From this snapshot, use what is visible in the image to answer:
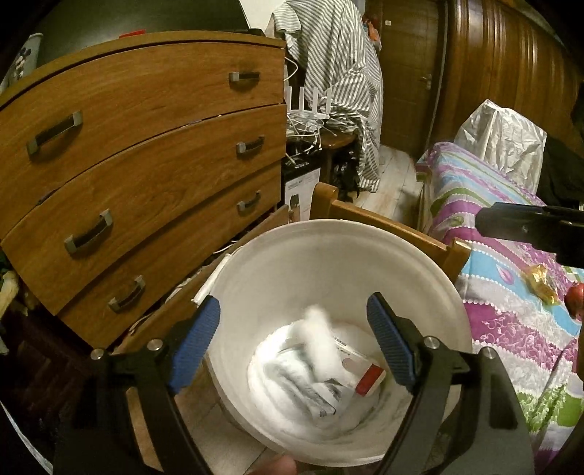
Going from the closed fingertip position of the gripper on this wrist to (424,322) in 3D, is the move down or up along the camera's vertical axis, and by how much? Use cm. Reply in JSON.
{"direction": "down", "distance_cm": 5.8}

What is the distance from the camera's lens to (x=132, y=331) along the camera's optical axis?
407mm

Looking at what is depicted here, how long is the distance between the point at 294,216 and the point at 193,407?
81.1cm

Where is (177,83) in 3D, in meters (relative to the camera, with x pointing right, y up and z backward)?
(-0.216, 0.293, -0.297)

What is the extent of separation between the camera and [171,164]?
0.369 m

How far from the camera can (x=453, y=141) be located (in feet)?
4.729

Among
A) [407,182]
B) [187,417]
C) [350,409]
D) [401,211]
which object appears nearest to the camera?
[350,409]

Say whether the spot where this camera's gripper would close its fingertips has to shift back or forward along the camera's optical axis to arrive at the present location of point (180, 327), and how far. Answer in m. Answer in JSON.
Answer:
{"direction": "back", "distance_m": 0.048}

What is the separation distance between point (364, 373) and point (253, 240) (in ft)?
0.806

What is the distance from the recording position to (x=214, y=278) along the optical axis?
0.616 ft

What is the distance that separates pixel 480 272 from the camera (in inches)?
9.66

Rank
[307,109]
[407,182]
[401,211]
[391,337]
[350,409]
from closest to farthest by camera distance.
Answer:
[391,337] → [350,409] → [307,109] → [401,211] → [407,182]

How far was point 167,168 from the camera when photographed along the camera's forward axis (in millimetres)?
367

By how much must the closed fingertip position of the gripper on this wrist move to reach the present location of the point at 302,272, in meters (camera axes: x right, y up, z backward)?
(0.011, -0.005, -0.158)

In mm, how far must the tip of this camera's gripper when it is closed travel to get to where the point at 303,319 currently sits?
207

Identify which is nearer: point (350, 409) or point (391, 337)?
point (391, 337)

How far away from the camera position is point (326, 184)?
0.316 meters

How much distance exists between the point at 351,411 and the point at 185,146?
0.536 meters

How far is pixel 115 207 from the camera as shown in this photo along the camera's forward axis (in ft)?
0.969

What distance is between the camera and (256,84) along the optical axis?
0.462 m

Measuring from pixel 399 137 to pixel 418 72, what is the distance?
33.17 inches

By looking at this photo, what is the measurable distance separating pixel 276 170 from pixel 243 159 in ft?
0.616

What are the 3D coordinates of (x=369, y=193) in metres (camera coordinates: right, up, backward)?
(0.490, 0.315, -1.385)

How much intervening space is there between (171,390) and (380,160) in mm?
2182

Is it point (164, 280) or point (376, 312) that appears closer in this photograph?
point (376, 312)

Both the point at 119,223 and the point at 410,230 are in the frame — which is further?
the point at 119,223

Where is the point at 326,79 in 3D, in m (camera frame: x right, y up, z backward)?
(0.171, 0.867, -0.959)
